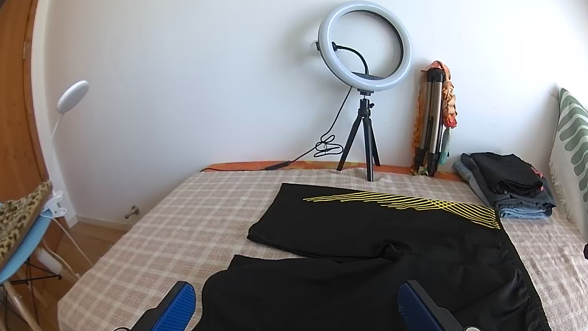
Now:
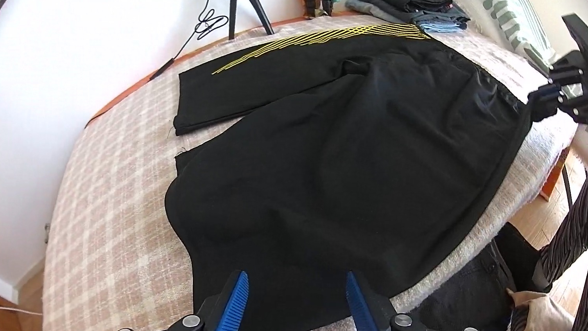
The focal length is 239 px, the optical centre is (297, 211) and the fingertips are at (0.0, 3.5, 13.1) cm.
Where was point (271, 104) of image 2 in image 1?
[310, 259]
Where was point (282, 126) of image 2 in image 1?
[304, 280]
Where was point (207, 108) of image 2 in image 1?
[276, 232]
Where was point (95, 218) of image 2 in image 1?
[168, 249]
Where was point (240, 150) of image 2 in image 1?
[269, 281]
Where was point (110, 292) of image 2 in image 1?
[147, 298]
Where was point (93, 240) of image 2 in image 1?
[158, 261]
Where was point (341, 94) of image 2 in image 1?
[361, 273]
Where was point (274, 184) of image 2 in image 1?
[270, 313]
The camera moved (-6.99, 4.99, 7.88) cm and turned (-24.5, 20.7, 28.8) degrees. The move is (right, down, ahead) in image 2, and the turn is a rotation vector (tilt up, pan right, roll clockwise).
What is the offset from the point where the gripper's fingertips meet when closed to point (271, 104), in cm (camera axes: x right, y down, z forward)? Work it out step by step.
In image 1: (310, 259)
Lens distortion: too large to triangulate
Estimated depth ≈ 20.6 cm
Right of the camera ≈ -2.4 cm
Down from the camera ≈ -10.0 cm
From the fingertips = (right, down, depth) - fingertips = (-2.4, -10.0, 20.6) - (0.0, 3.5, 13.1) = (-2.4, -13.5, 7.5) cm
Is that point where the fingertips would close? no
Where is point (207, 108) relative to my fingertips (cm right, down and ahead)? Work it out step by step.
In image 1: (276, 232)
Lens distortion: too large to triangulate
Estimated depth ≈ 25.1 cm
Right of the camera ≈ -10.7 cm
Down from the camera ≈ -12.2 cm
From the fingertips = (right, down, depth) - fingertips = (-10.7, -12.2, 25.1) - (0.0, 3.5, 13.1) = (-10.7, -15.7, 12.0) cm
Is that point where the fingertips would close? no
